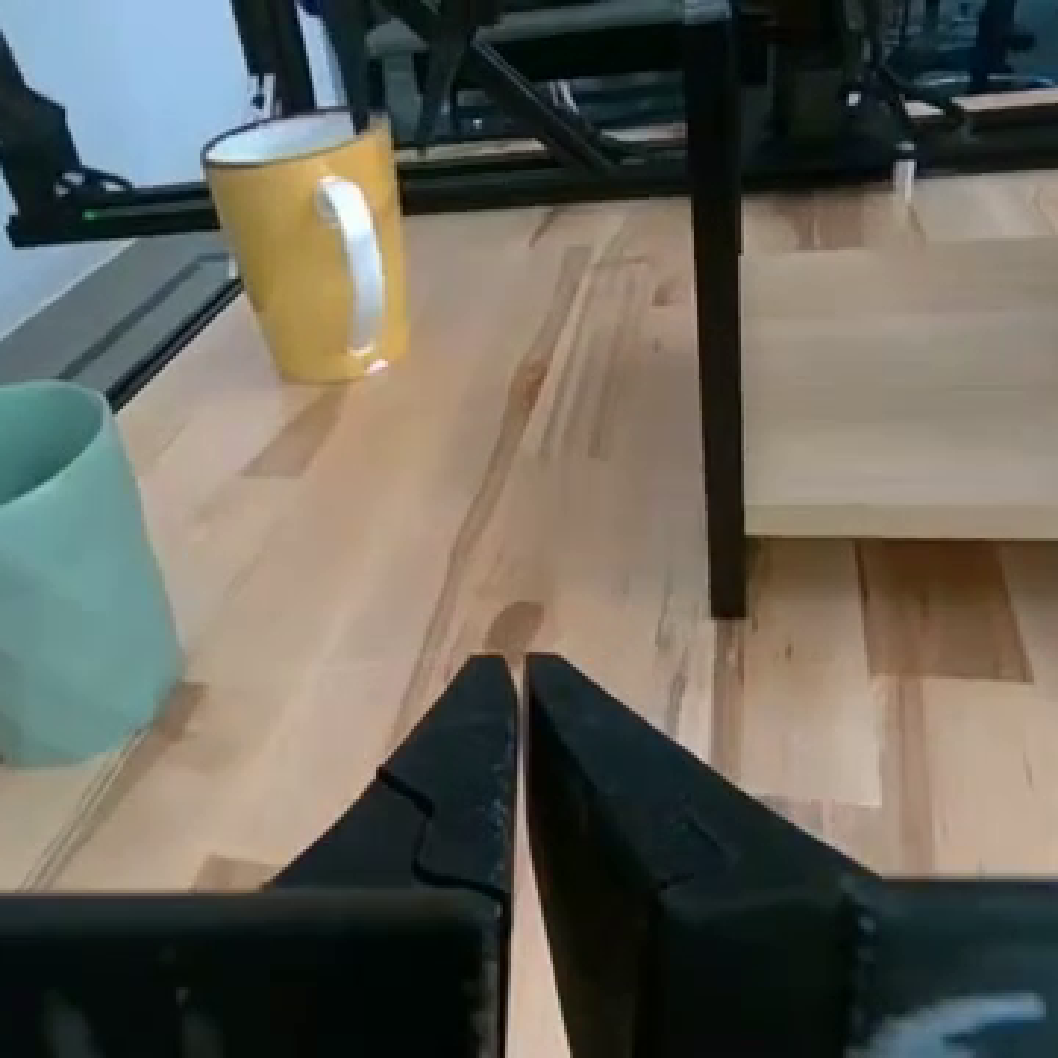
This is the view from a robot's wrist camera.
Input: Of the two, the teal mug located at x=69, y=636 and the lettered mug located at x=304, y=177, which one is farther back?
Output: The lettered mug
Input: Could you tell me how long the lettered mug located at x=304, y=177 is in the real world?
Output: About 135 mm
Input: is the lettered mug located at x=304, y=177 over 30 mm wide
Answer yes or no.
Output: Yes
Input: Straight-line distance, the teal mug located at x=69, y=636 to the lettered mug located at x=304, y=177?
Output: About 244 mm
